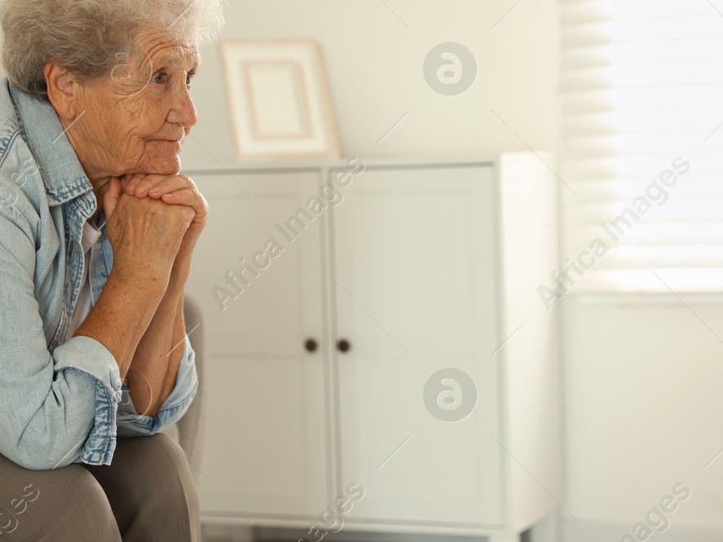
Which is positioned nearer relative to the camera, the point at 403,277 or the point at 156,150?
the point at 156,150

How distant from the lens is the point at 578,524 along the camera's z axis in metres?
3.16

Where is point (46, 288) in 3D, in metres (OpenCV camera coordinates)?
(-0.39, 0.02, 1.49)

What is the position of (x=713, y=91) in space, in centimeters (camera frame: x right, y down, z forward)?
(85, -44, 300)

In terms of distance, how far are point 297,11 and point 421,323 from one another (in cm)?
97

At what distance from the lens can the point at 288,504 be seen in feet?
9.74

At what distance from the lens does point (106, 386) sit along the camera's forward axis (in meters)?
1.40

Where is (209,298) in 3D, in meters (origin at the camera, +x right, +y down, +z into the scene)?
(-0.37, 0.07, 2.99)

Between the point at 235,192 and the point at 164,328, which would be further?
the point at 235,192

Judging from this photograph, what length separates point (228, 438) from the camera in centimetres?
301

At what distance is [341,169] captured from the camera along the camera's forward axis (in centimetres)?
288

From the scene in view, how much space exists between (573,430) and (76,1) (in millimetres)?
2036

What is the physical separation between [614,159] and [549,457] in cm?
76

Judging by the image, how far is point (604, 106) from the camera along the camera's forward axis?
3.07 metres

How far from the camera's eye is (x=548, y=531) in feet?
10.1

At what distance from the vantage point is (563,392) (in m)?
3.17

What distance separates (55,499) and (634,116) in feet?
6.90

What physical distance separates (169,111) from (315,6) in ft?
5.82

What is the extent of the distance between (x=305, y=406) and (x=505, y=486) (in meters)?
0.51

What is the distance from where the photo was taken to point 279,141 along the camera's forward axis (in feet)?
10.1

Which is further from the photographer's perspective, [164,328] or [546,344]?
[546,344]
